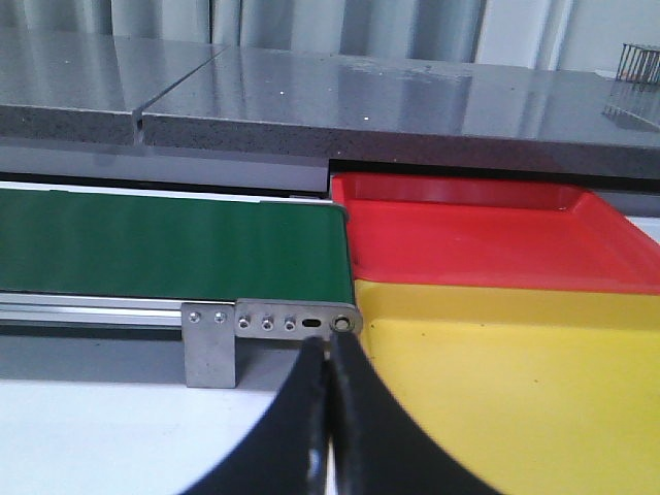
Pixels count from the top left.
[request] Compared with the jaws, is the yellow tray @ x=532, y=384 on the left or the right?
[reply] right
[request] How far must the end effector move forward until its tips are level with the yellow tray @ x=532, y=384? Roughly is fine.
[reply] about 21 centimeters
